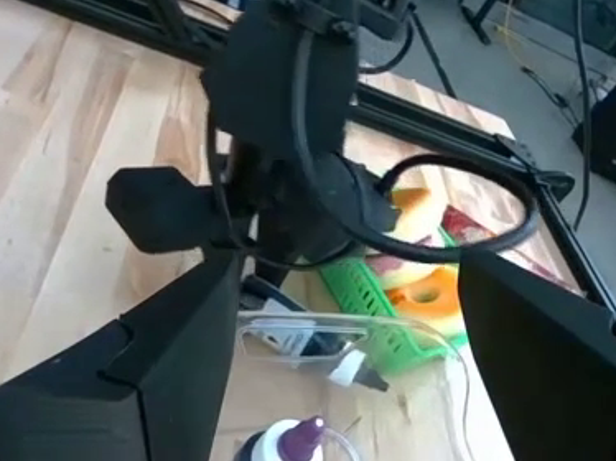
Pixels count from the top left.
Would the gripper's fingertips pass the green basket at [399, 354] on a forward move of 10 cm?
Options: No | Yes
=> No
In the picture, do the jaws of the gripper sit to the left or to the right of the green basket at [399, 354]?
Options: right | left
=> left
